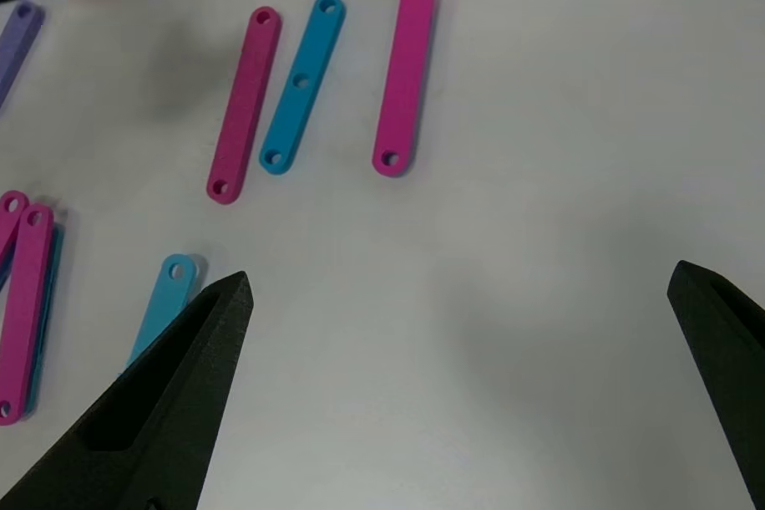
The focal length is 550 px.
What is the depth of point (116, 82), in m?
0.348
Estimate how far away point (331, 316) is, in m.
0.294
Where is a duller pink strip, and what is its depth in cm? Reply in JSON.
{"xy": [12, 377], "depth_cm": 30.3}
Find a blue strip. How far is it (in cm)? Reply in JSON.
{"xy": [309, 62], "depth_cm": 32.0}
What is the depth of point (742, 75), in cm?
28.8
